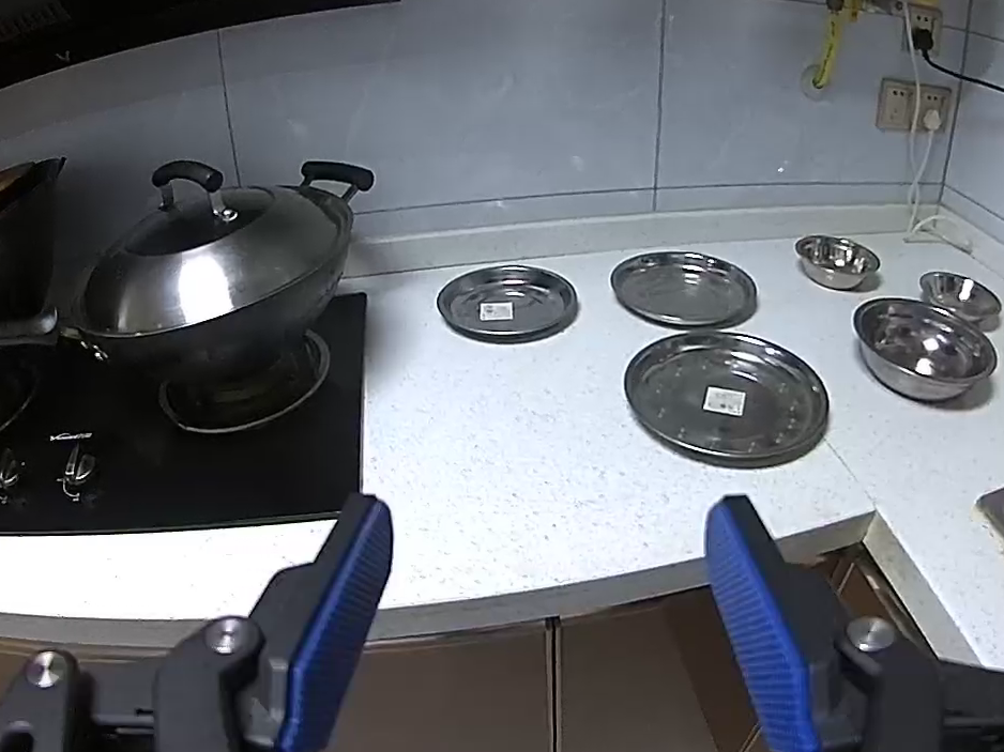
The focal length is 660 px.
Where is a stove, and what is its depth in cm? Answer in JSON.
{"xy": [132, 446], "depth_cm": 62.1}
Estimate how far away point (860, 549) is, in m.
0.580
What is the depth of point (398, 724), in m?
0.612
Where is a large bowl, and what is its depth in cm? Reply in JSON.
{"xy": [925, 347], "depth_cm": 75.5}
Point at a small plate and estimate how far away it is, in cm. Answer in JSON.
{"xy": [507, 303], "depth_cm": 88.1}
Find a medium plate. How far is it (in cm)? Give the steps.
Pixel: (683, 289)
Edges: (612, 290), (757, 290)
Size in the image = 757 − 612 = 145 px
Real size ≈ 20.5 cm
Distance from the camera = focal length × real size / size in the image = 660 × 20.5 / 145 = 93.3 cm
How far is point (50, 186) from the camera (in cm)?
62.5
